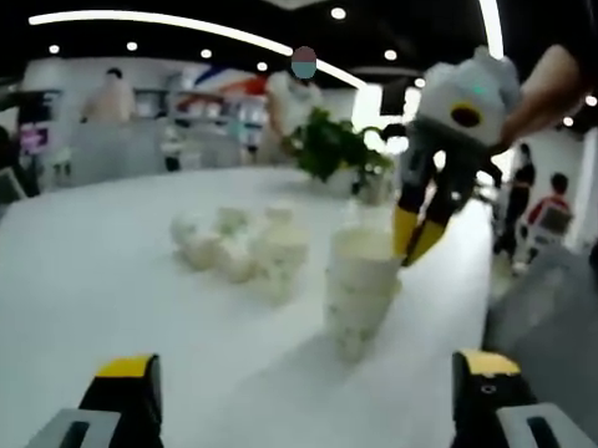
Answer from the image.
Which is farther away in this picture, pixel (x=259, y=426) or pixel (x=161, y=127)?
pixel (x=161, y=127)
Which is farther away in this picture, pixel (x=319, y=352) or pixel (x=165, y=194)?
pixel (x=165, y=194)
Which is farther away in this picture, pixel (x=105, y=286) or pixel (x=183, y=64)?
pixel (x=183, y=64)
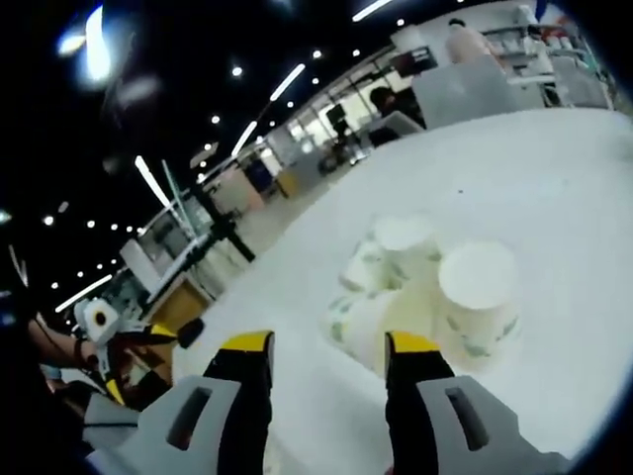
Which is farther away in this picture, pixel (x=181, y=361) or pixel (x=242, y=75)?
pixel (x=242, y=75)
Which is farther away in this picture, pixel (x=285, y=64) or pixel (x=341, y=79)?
pixel (x=341, y=79)
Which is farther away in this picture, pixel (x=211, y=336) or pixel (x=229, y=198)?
pixel (x=229, y=198)
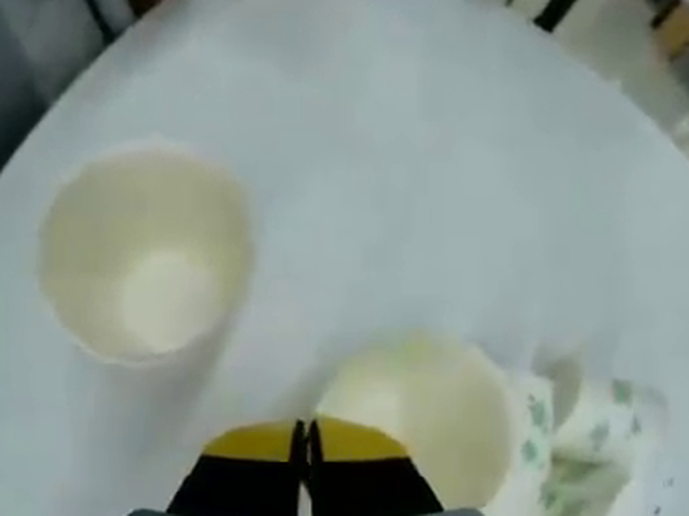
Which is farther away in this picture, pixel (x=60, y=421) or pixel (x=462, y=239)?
pixel (x=462, y=239)
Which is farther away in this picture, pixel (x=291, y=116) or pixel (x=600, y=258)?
pixel (x=600, y=258)
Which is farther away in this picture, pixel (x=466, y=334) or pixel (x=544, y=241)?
pixel (x=544, y=241)
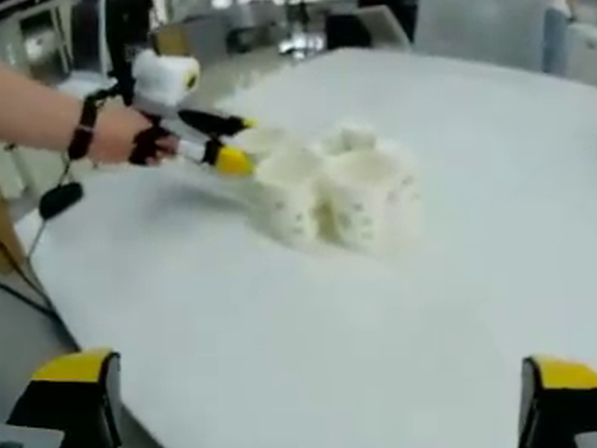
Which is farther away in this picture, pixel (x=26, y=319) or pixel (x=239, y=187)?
pixel (x=239, y=187)
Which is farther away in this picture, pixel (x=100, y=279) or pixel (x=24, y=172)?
pixel (x=24, y=172)
